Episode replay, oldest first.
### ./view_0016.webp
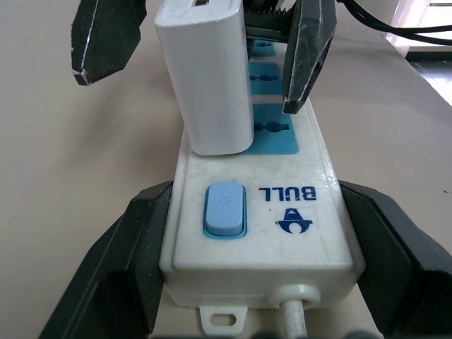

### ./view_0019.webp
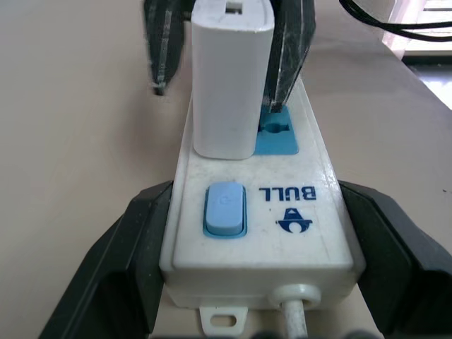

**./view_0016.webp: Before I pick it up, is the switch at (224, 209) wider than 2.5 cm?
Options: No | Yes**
No

